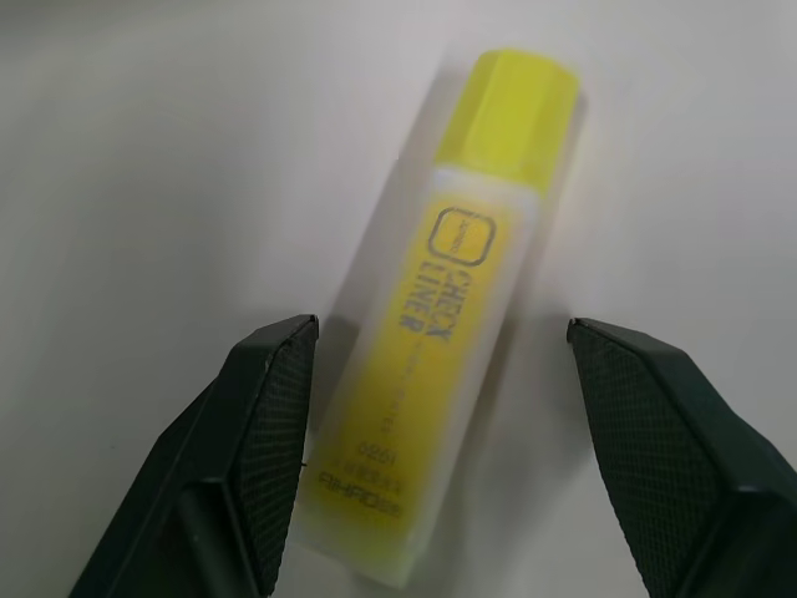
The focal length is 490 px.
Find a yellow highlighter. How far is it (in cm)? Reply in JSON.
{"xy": [380, 466], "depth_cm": 8.2}
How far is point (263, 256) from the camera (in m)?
0.116
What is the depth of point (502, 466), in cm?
9.8
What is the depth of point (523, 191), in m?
0.096
